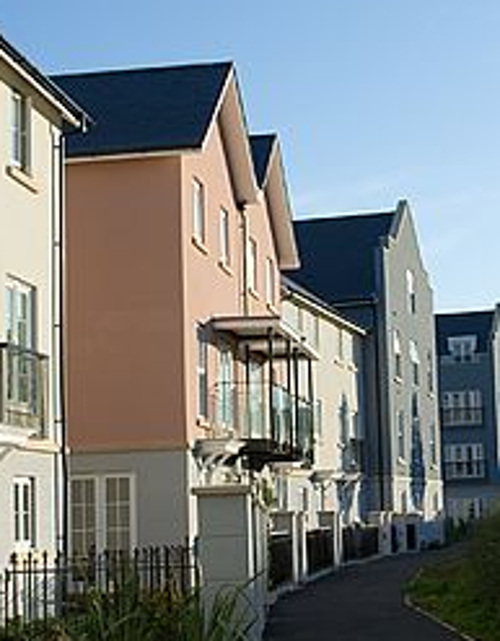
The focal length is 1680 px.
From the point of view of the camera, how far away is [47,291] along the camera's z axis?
26.1 metres

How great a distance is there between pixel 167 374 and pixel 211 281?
11.2 feet

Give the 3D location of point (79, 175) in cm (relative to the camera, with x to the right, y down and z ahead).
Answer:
(-310, -264, 3096)

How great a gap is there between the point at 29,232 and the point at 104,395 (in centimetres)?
597

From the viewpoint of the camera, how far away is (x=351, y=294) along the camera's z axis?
60.6 m

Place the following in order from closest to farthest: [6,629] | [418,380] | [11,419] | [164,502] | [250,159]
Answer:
[6,629] → [11,419] → [164,502] → [250,159] → [418,380]

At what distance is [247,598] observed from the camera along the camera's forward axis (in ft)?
52.6

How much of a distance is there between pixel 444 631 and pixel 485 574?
935 mm

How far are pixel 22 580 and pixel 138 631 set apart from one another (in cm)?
796

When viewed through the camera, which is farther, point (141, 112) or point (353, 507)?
point (353, 507)

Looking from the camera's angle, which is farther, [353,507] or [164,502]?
[353,507]

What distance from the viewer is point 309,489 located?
4808 centimetres

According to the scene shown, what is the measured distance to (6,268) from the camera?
24.2 m

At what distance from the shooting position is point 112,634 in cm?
1565

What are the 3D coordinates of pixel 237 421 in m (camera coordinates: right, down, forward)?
(-0.26, 2.08, 34.76)

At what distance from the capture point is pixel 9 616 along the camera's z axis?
21.2 meters

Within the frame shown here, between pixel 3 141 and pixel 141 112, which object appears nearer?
pixel 3 141

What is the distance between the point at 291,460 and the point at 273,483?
2.59 feet

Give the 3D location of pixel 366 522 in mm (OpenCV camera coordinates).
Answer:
(4016, 6969, 57796)

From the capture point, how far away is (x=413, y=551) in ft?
197

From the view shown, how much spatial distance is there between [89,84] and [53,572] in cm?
1343

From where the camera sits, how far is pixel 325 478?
5020 cm

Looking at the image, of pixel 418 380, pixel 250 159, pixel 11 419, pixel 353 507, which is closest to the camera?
pixel 11 419
